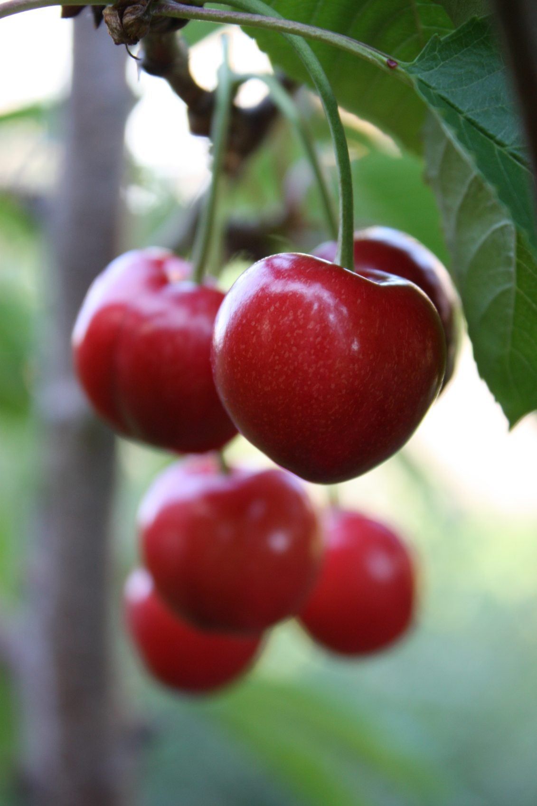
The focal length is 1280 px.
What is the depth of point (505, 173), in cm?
11.3
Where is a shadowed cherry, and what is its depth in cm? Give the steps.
Location: (152, 352)
Endpoints: (126, 254), (179, 450)
Size in the image = √((179 − 126)² + (450 − 254)²) = 203 px
Physical size ≈ 2.5 cm
Depth = focal length × physical size ÷ size in the image = 1280 × 2.5 ÷ 203 = 15.8 cm
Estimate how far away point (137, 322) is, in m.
0.156
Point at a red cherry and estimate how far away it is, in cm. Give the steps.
Location: (325, 364)
Endpoints: (218, 317), (427, 407)
Size in the image = √((427 − 218)² + (407 − 317)²) = 228 px
Physical size ≈ 2.2 cm
Depth = focal length × physical size ÷ size in the image = 1280 × 2.2 ÷ 228 = 12.4 cm
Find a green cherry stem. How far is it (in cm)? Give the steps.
Location: (216, 167)
Endpoints: (199, 280), (226, 36)
Size in the image = √((226 − 199)² + (280 − 36)²) = 245 px
Physical size ≈ 3.0 cm
Depth = focal length × physical size ÷ size in the image = 1280 × 3.0 ÷ 245 = 15.7 cm
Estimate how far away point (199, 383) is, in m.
0.150
